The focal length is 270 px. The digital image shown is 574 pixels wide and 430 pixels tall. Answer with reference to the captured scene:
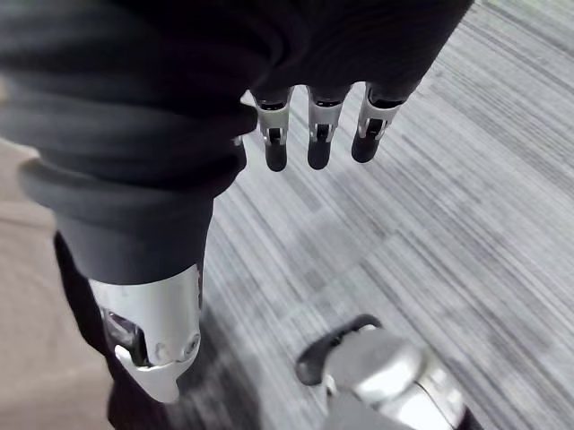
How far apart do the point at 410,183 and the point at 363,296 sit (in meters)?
0.267

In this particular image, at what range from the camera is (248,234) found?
634mm

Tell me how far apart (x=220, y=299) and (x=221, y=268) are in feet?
0.230

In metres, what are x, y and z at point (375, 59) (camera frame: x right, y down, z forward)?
(0.028, -0.048, 0.079)

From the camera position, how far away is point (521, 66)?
0.621 m

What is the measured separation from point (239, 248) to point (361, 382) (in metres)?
0.434

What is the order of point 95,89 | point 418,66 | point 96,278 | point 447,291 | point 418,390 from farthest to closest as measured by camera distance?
point 447,291 → point 418,390 → point 418,66 → point 96,278 → point 95,89

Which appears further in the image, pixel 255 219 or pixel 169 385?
pixel 255 219

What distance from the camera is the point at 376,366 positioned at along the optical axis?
242 millimetres

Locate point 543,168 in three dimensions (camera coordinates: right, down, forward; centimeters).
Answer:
(54.1, -11.6, 54.4)

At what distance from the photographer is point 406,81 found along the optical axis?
9.6cm

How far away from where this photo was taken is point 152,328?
0.223 feet

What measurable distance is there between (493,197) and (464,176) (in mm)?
69

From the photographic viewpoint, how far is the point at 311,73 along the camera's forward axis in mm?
78

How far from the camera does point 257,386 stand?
533mm

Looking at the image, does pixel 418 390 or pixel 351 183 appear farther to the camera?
pixel 351 183

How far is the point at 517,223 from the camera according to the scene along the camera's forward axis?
52.6cm

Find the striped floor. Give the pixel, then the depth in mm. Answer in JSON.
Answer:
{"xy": [448, 205], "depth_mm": 558}
